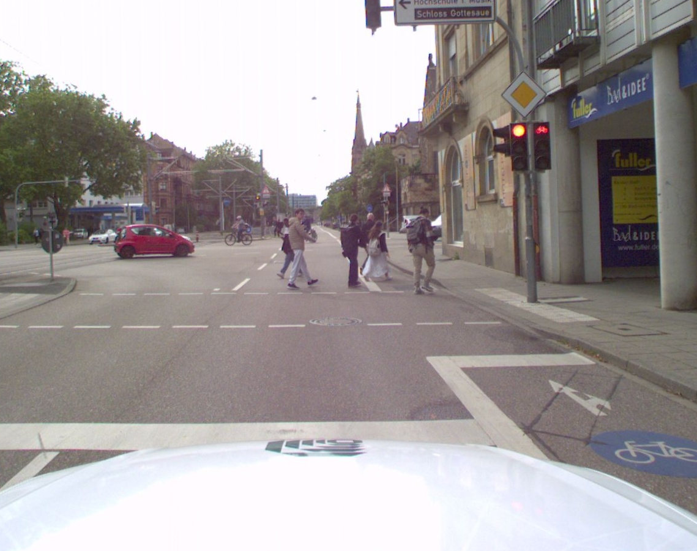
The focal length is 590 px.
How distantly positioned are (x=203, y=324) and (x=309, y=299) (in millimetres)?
3145

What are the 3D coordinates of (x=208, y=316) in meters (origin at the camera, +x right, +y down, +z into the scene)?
(-2.23, 0.62, 9.25)

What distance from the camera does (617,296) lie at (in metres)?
10.7

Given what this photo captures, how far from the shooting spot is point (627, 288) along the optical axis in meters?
11.7

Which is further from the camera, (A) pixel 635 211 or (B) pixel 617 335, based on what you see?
(A) pixel 635 211

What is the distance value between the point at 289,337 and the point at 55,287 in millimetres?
7479

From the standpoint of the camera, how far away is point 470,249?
1847cm

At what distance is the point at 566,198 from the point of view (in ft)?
41.3

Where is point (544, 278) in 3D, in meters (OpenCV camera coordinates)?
(4.16, 0.01, 13.21)

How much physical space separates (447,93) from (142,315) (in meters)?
12.7

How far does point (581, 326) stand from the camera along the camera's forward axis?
8.13m

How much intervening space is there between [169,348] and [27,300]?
5744mm

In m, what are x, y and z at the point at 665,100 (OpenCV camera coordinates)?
(4.60, -2.55, 8.84)

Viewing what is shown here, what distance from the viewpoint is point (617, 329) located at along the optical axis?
25.2ft

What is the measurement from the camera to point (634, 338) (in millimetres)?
7000

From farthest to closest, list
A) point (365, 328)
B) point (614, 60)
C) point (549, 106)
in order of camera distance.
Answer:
1. point (549, 106)
2. point (614, 60)
3. point (365, 328)

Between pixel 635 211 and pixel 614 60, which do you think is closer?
pixel 614 60

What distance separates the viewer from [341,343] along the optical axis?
739cm

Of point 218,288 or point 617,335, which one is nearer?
point 617,335

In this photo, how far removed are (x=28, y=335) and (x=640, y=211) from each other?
11746 mm

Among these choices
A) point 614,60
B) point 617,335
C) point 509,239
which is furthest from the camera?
point 509,239

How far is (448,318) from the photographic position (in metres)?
8.93

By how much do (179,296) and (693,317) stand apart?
8.73 metres
